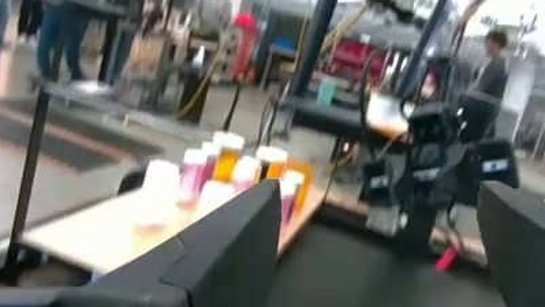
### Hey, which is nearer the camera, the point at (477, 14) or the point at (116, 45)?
the point at (477, 14)

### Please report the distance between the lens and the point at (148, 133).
around 4.04 m

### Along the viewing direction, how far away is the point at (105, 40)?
around 4.59 m

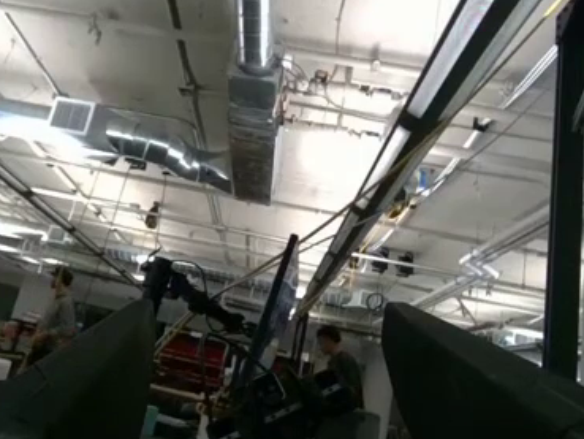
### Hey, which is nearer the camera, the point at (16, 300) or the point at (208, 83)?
the point at (208, 83)

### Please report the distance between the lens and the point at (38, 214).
around 4.49 m

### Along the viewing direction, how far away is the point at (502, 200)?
around 3.53 m

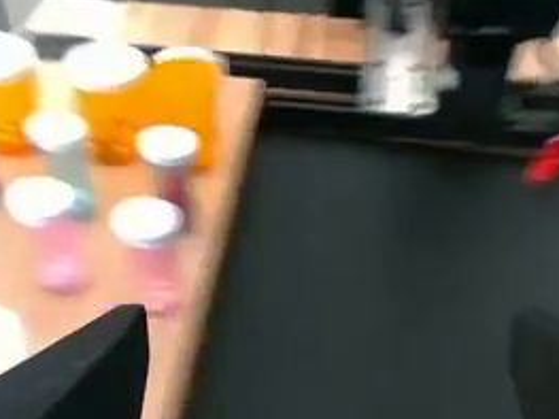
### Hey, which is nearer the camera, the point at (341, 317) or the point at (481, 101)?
the point at (341, 317)

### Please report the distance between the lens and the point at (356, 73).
around 0.58 m

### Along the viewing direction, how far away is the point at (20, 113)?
around 0.43 m

